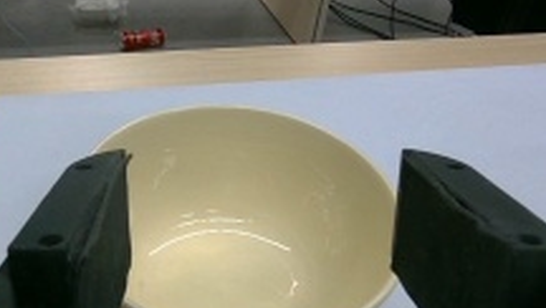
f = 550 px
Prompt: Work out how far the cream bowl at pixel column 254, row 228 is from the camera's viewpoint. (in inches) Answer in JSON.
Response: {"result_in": 10.3}

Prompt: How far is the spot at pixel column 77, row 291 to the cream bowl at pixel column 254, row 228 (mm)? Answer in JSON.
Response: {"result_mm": 193}

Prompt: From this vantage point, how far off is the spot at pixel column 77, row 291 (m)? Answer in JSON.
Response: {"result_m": 0.069}

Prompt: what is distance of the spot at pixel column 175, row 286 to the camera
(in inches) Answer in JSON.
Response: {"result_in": 9.3}

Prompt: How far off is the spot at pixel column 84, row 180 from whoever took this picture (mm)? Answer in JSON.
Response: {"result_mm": 87}

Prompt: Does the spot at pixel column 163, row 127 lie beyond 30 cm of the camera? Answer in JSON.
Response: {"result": false}

